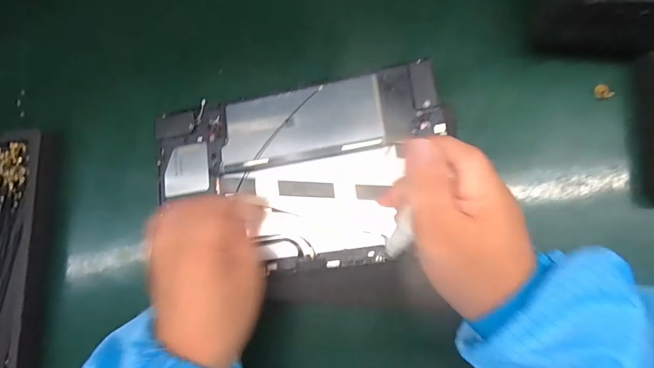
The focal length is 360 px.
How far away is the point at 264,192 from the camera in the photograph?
292mm

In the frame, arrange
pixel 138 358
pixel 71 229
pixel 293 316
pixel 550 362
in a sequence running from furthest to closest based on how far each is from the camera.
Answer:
pixel 71 229, pixel 293 316, pixel 138 358, pixel 550 362

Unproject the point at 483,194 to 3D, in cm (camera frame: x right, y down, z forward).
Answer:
(8.1, 0.5, 18.8)

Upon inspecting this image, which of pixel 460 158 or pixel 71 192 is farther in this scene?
pixel 71 192

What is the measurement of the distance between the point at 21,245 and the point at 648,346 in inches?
18.16

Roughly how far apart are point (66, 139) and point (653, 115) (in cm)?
52.1

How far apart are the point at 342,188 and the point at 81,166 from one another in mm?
300

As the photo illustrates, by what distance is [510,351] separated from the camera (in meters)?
0.172

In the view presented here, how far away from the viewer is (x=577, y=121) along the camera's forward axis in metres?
0.279

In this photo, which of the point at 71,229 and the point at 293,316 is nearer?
the point at 293,316

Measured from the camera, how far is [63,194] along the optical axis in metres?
0.367

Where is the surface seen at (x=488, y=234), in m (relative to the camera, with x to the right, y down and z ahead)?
(0.082, 0.026, 0.185)

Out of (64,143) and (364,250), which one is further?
(64,143)

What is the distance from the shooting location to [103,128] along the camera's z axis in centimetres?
43.3

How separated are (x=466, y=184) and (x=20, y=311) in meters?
0.392

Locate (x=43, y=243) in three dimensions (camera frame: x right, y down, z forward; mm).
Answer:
(-267, 56, 342)

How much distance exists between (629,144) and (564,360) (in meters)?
0.188

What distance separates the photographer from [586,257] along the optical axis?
0.607 feet

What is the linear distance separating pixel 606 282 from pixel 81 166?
46.6 cm

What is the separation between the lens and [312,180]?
291mm

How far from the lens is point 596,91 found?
0.276 meters

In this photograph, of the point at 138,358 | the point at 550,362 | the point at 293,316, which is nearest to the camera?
the point at 550,362

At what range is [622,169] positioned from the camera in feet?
0.872
